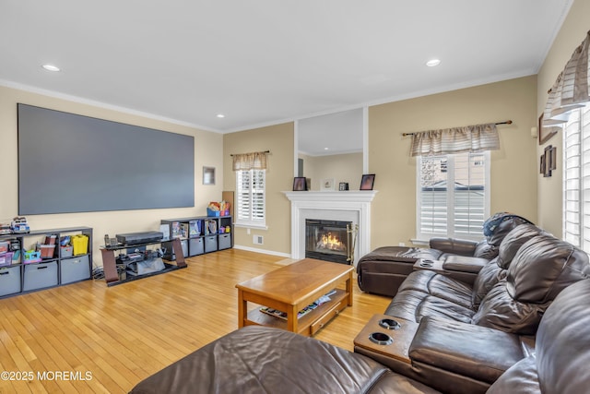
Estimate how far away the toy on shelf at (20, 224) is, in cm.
350.2
